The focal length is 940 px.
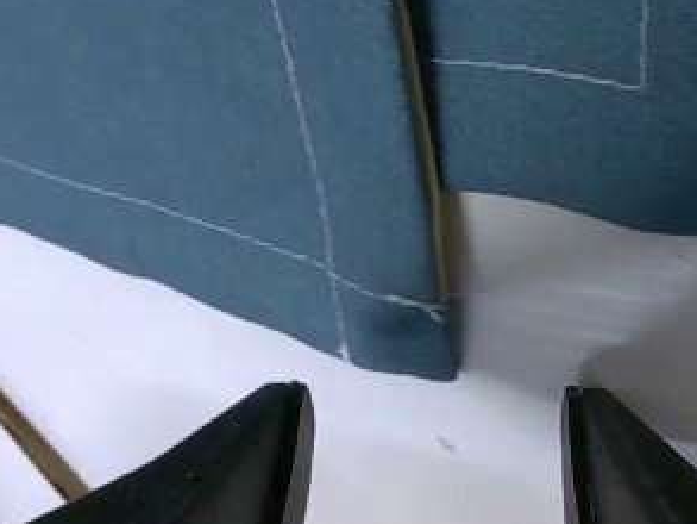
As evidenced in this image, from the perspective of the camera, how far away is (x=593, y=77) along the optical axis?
0.109 metres

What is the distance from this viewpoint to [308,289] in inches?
6.66

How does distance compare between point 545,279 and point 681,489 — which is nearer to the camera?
point 681,489

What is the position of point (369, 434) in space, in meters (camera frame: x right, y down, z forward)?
(0.005, 0.035, 0.189)

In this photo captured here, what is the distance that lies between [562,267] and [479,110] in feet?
0.084

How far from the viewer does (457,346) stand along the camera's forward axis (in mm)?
155

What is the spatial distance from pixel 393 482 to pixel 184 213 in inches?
2.74

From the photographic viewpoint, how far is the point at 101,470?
0.952ft

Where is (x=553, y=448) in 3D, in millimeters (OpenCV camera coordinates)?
(35, 32, 157)

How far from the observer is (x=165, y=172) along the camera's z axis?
0.174 m

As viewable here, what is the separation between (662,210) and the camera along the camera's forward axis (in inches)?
4.48

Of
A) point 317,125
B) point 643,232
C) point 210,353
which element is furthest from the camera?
point 210,353

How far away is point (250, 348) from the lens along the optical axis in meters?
0.196

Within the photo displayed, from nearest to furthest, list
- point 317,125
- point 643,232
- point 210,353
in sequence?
point 643,232 → point 317,125 → point 210,353

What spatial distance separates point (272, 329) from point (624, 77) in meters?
0.100

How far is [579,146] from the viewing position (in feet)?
0.379

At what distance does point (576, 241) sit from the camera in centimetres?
12.6

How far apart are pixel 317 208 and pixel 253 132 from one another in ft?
0.051

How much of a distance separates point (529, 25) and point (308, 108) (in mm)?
41

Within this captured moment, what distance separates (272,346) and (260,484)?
0.065 metres

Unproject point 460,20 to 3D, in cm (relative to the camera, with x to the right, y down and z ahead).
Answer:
(1.4, -3.0, 11.6)

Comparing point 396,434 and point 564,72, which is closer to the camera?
point 564,72

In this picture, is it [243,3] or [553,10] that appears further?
[243,3]
